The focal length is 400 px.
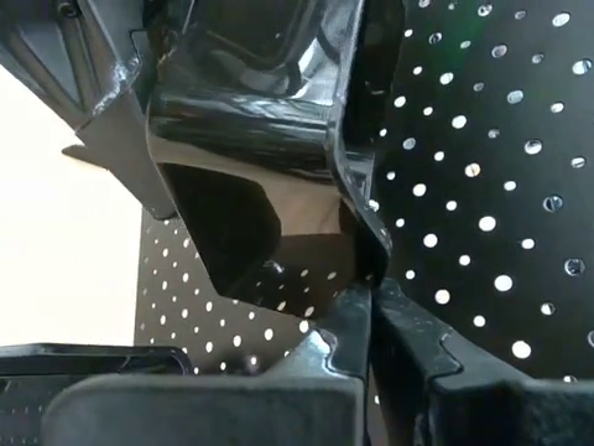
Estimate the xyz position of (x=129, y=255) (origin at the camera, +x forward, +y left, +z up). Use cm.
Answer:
(34.9, 14.1, -2.8)

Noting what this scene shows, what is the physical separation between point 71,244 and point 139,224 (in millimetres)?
60

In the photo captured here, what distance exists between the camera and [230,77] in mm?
94

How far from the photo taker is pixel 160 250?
13.24 inches

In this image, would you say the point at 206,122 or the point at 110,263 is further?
the point at 110,263

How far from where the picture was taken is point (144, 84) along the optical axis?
0.399 ft

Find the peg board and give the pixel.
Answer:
(548, 148)

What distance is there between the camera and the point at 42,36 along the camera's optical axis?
12.1 cm

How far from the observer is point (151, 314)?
0.318 m

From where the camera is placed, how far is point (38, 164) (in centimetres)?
31.8

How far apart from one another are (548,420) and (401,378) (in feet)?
0.126

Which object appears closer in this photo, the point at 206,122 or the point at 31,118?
the point at 206,122

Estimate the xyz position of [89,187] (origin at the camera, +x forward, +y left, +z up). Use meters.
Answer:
(0.341, 0.170, 0.029)

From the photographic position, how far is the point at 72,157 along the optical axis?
0.339 metres

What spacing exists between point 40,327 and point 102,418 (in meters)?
0.298

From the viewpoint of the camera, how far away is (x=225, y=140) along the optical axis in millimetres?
92

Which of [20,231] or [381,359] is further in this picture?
[20,231]

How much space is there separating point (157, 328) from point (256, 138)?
0.258m
